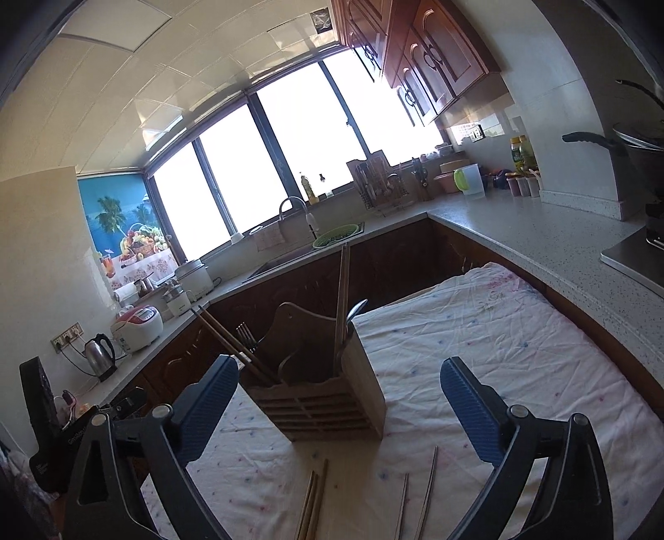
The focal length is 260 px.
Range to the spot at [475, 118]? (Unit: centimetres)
The camera is 112.4 cm from the spot at [475, 118].
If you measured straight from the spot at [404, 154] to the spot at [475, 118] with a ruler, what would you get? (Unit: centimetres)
Close to 70.6 cm.
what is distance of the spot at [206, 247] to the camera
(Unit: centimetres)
Around 221.5 cm.
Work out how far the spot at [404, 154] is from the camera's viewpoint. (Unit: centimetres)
Estimated at 176.1 cm.
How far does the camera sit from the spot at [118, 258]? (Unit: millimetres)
I'd estimate 1489 mm.
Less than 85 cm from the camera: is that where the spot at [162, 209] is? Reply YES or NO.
NO
